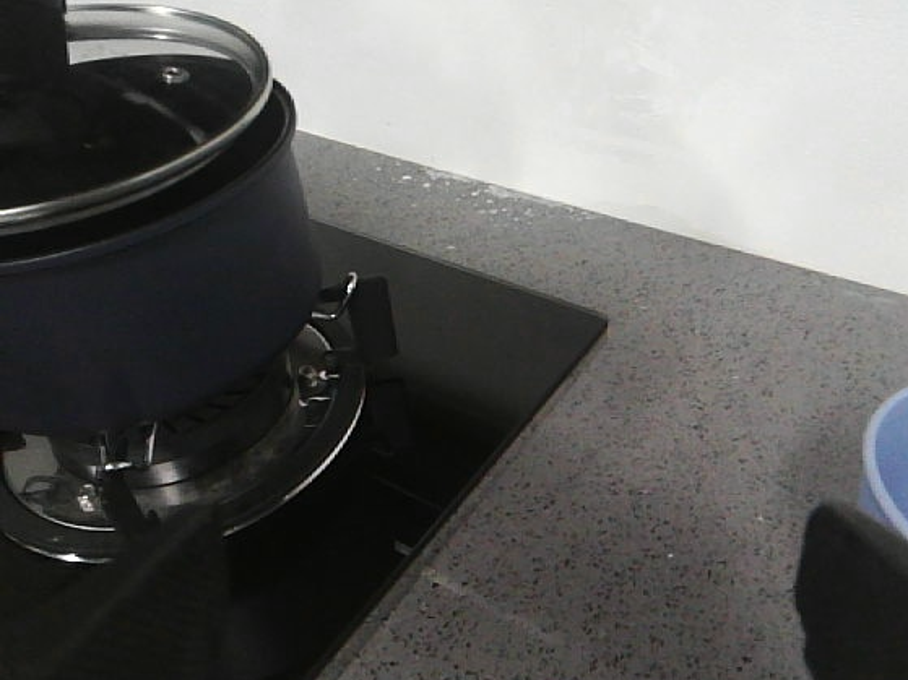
- Suppose the black hob seen at [289, 557] stays put and the gripper edges right from the camera's view. Does the gap between them shrink?
= no
- Suppose a camera move to centre the pot seen at [156, 281] is too large. Which side of centre will the pot seen at [156, 281] end up on, right or left?
= right
